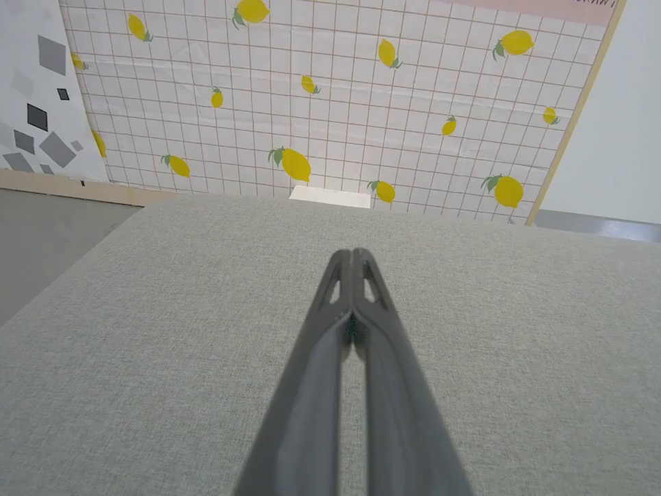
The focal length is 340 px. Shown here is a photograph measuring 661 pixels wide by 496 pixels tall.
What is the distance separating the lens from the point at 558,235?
1.366ft

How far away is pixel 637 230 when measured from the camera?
1.104 metres

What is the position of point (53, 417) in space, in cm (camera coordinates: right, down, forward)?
(-16.9, 10.4, 20.6)

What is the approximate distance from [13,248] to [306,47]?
937 mm

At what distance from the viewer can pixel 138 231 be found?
0.379 metres

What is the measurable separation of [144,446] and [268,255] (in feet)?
0.608

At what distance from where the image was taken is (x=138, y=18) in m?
0.768

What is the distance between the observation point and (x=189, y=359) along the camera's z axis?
0.241 metres

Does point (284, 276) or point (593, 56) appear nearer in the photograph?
point (284, 276)

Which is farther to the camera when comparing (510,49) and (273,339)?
(510,49)

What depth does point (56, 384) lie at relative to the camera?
0.735 ft

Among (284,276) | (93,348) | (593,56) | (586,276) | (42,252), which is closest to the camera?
(93,348)

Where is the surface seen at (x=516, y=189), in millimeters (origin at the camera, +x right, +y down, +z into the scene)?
(499, -159, 901)

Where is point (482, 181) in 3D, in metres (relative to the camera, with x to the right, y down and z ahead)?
(0.405, -0.180, 0.902)

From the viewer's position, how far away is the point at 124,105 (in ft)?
2.924

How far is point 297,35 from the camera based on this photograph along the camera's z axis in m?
0.757

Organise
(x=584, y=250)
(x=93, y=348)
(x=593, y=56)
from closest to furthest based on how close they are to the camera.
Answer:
(x=93, y=348) → (x=584, y=250) → (x=593, y=56)

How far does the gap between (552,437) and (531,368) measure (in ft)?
0.161

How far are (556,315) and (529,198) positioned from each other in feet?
2.409

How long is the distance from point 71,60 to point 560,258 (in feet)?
3.712

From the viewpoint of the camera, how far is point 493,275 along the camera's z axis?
0.333 m

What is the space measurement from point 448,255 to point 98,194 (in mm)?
1138
